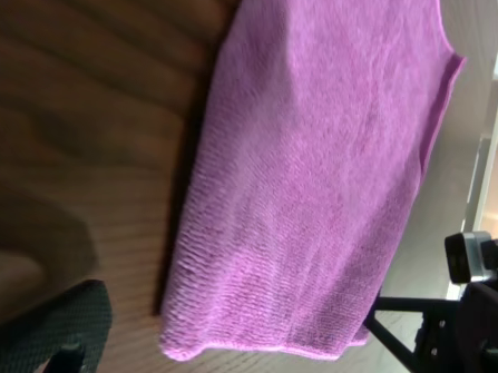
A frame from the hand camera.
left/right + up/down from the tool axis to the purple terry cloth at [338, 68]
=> right 3.2 cm; up 3.7 cm
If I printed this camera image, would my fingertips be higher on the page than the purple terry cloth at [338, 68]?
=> no
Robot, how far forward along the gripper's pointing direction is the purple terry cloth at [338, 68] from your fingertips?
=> 13.2 cm
